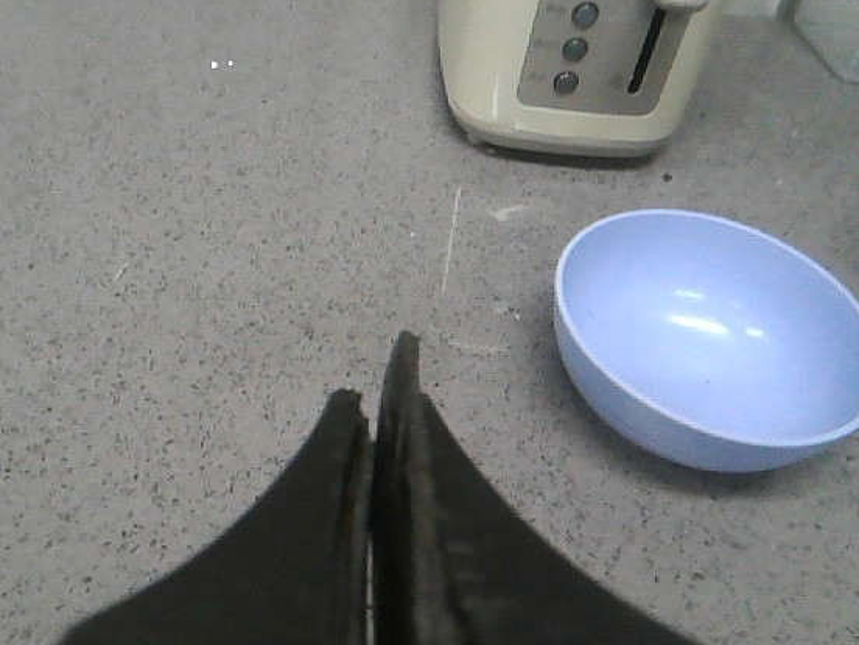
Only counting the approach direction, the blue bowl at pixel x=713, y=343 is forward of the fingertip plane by 23.5 centimetres.
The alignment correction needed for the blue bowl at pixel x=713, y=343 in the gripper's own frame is 16.0 centimetres right and 8.7 centimetres down.
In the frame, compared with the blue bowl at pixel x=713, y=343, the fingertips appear lower.
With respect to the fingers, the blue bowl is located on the right.
